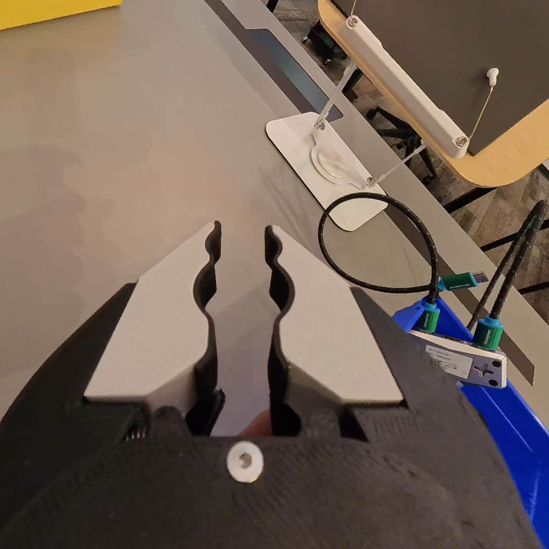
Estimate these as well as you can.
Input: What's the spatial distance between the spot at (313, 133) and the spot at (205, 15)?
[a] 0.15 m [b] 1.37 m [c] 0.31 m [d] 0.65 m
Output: c
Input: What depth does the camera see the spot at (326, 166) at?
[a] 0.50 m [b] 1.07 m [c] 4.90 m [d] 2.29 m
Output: a
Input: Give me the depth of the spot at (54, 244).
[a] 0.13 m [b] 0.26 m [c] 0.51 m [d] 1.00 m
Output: b
